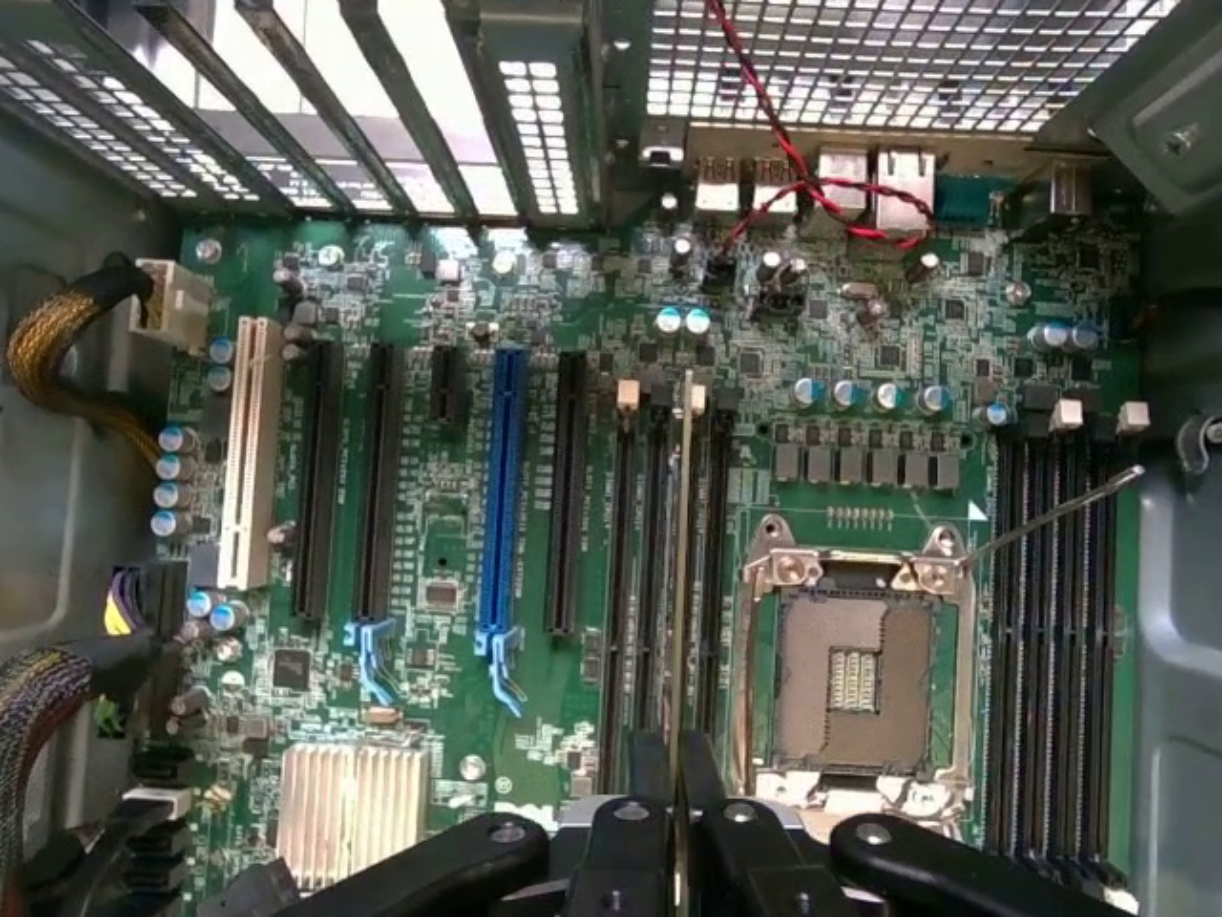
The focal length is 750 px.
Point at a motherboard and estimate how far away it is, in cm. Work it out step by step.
Position in the image: (499, 486)
Opposite edges: (190, 561), (1134, 557)
Span in pixels = sqrt((1134 - 190)^2 + (561 - 557)^2) = 944 px
Real span ≈ 30.9 cm
Depth = focal length * real span / span in pixels = 750 * 30.9 / 944 = 24.5 cm
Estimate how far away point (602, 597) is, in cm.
24.6
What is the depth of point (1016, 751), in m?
0.241
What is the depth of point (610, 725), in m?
0.241
